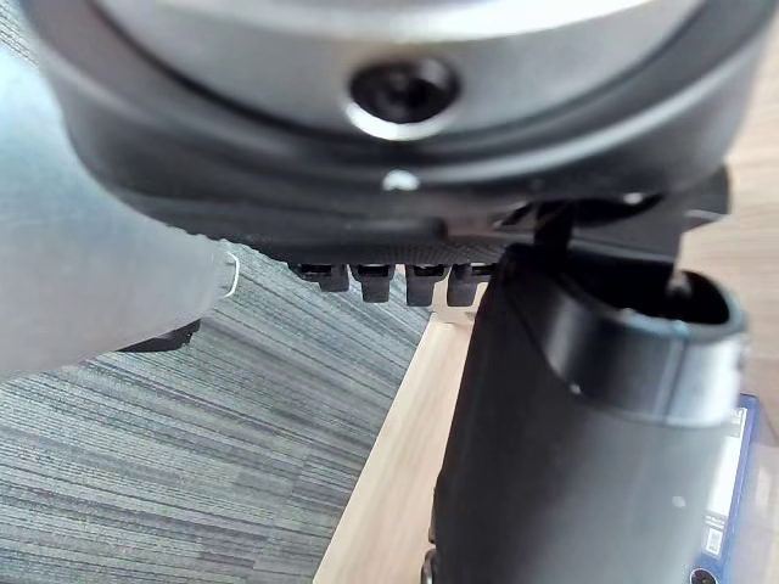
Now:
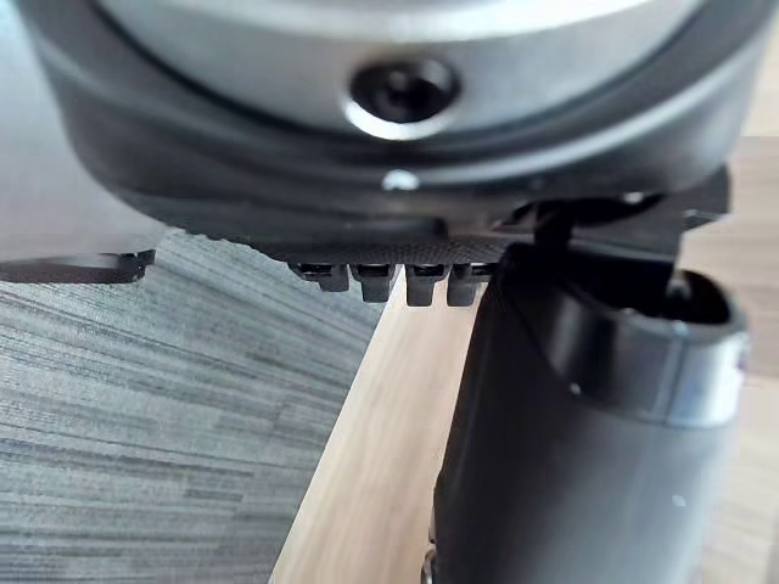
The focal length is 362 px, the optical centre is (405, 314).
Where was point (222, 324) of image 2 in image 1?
[250, 377]
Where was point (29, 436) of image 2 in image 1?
[56, 486]
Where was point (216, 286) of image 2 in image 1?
[248, 341]
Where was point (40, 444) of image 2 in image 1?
[65, 495]
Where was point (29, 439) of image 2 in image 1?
[56, 490]
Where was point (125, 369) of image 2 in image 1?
[154, 421]
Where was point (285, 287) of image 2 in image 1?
[314, 342]
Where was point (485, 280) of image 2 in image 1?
on the gripper
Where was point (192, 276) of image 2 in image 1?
[227, 331]
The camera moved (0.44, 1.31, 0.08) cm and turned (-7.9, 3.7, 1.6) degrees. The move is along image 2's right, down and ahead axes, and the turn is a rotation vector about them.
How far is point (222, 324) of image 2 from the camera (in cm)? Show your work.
Match in image 1: (250, 377)
Lens distortion: small
Without the rotation = (250, 377) rotated by (7.9, -3.7, -1.6) degrees = (225, 332)
Shift in y = 332 - 324 = 8 px, too small to triangulate
Estimated depth: about 53.3 cm
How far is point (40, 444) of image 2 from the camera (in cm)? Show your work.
Match in image 1: (65, 495)
Lens distortion: small
Without the rotation = (65, 495) rotated by (7.9, -3.7, -1.6) degrees = (46, 455)
Shift in y = 455 - 444 = 11 px
Pixels from centre = 455 - 314 = 141 px
Depth = (focal length * move down - pixels from centre * move ahead) / shift = (362 * 1.31 - 141 * 0.08) / 11 = (474.22 - 11.28) / 11 = 462.94 / 11 = 42.1 cm
